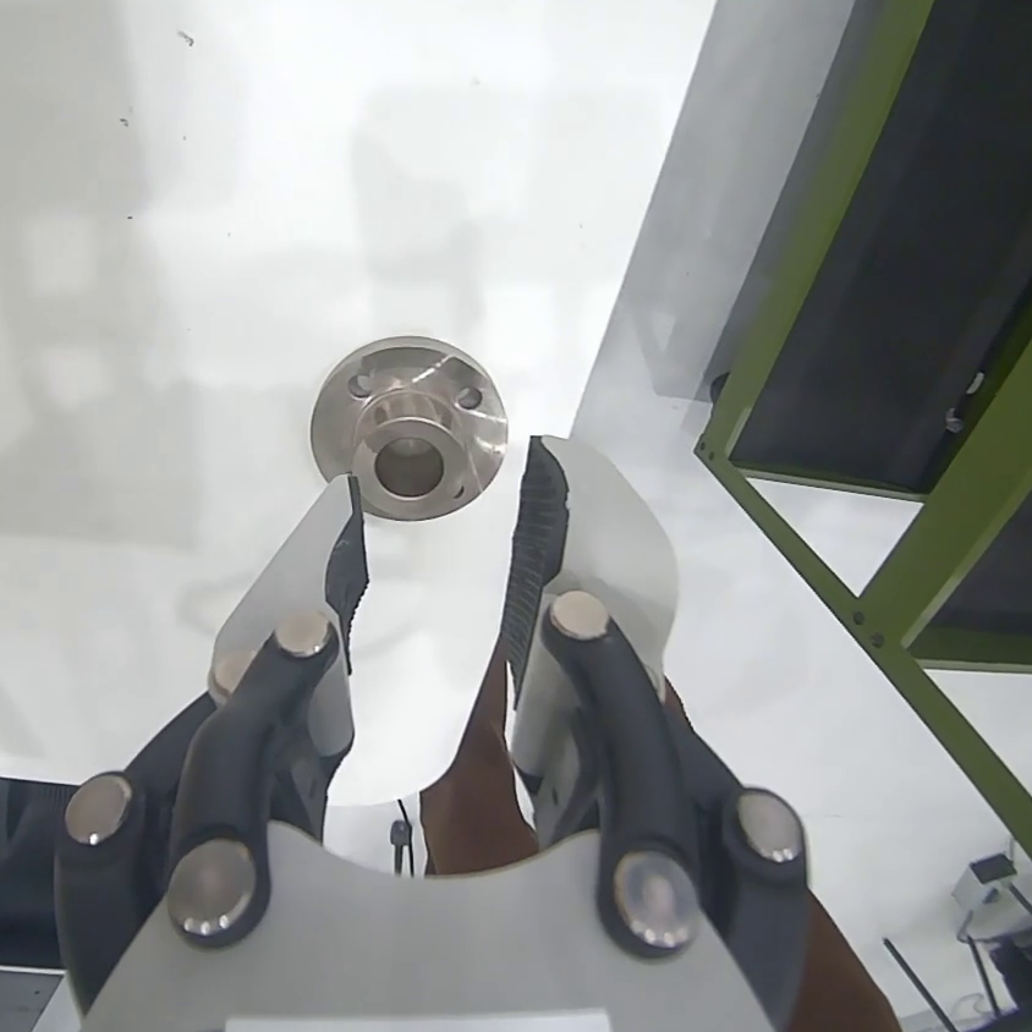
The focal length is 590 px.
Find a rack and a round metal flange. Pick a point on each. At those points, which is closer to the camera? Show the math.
Rack: pixel (1031, 296), depth ≈ 64.6 cm
Round metal flange: pixel (411, 449), depth ≈ 15.0 cm
Depths: 15.0 < 64.6
Closer to the camera: round metal flange
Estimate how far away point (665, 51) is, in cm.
12.3
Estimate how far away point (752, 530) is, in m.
0.961
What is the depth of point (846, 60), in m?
0.629
